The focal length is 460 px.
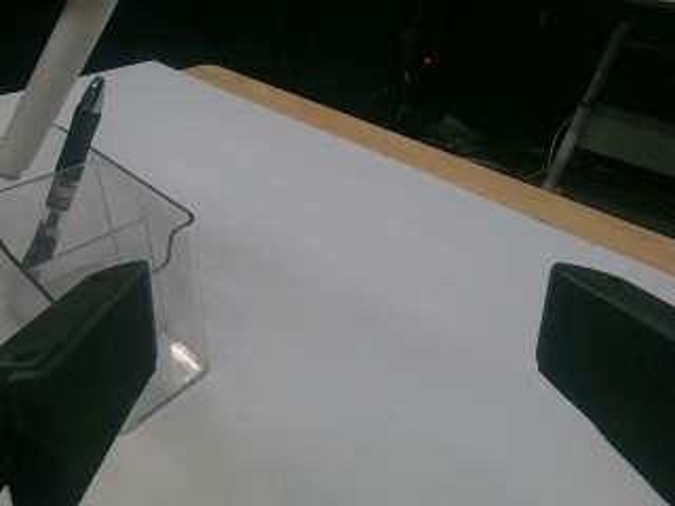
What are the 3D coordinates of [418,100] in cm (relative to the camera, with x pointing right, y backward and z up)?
(37.8, -221.1, 72.4)

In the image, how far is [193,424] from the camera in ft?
0.725

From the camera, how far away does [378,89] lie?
173.3 cm

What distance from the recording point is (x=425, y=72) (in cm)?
218.7

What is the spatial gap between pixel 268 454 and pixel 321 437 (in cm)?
2.7

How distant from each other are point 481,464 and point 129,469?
6.50 inches

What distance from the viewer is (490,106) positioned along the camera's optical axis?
2.028 metres

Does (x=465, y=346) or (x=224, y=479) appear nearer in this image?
(x=224, y=479)

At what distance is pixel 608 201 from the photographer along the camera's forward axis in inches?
75.14

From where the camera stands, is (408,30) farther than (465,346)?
Yes

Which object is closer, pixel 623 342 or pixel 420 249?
pixel 623 342

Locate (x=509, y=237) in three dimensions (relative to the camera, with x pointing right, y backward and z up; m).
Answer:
(0.137, -0.383, 0.013)

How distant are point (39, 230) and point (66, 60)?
11.6 cm

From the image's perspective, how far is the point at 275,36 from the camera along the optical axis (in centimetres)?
148.4

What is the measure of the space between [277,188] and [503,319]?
21.1 centimetres

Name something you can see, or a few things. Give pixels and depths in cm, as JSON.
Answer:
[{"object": "black pen", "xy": [64, 173], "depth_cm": 21.5}, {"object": "white marker", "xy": [51, 89], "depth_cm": 14.8}]

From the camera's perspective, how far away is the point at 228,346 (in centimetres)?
26.2

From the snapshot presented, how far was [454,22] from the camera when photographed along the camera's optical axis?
205.1 centimetres
